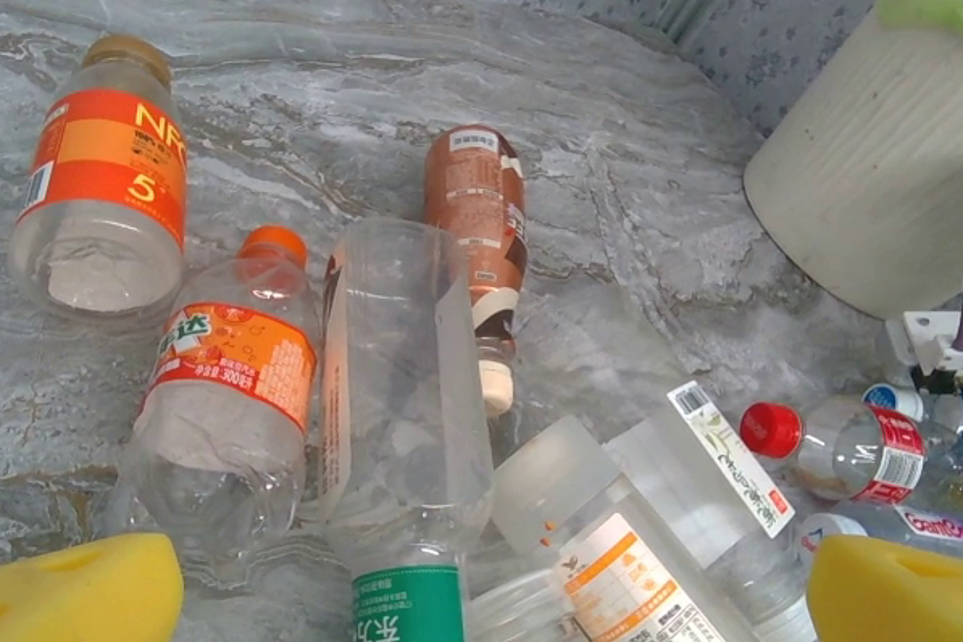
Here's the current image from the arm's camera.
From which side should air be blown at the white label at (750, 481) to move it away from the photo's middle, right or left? left
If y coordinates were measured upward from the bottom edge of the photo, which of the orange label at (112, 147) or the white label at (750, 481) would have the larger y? the orange label
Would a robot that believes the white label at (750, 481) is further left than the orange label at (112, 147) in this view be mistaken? yes
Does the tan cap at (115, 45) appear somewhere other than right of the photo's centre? yes
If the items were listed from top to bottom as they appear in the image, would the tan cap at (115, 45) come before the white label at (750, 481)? yes
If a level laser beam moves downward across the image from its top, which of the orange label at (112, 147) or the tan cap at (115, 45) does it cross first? the tan cap
